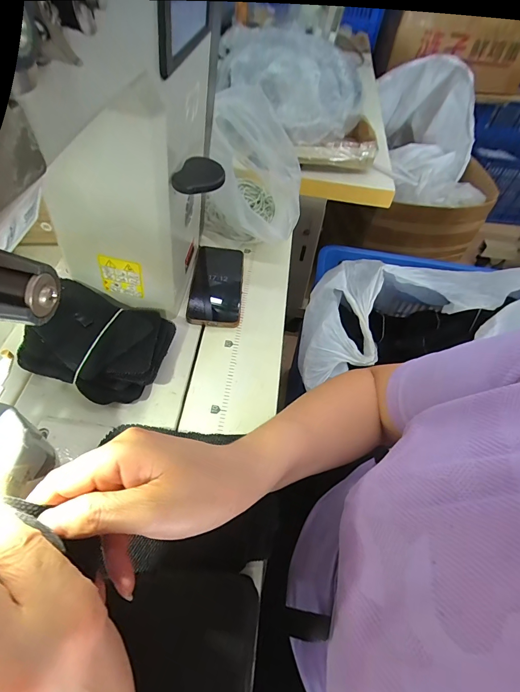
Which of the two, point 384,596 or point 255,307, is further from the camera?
point 255,307

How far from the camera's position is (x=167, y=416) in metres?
0.40

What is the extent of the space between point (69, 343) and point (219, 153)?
0.33 meters

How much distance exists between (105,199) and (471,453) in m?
0.36

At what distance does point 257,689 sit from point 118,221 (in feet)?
1.75

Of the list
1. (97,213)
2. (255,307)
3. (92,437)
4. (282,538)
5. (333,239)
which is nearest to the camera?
(97,213)

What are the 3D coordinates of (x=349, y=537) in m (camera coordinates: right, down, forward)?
(0.061, 0.131, 0.228)

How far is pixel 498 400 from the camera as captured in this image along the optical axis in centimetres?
20.2

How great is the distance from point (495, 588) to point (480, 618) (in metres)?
0.02

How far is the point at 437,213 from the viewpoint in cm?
105.8

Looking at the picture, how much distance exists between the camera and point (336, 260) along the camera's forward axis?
0.88 metres

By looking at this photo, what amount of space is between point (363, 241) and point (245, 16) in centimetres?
80.0

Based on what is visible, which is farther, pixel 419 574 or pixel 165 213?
pixel 165 213

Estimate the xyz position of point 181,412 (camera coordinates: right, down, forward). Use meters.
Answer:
(-0.095, 0.080, 0.403)

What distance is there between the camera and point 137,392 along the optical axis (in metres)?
0.37

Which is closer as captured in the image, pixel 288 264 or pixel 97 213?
pixel 97 213

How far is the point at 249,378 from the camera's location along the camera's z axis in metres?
0.44

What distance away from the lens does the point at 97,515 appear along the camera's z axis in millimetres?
169

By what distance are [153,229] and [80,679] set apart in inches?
13.21

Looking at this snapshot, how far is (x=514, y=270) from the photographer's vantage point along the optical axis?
30.27 inches

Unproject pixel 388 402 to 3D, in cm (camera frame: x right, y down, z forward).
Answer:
(12.1, 5.3, 31.4)

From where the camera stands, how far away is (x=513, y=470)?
0.17 m

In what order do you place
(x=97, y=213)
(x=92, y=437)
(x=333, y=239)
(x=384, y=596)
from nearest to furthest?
(x=384, y=596), (x=97, y=213), (x=92, y=437), (x=333, y=239)
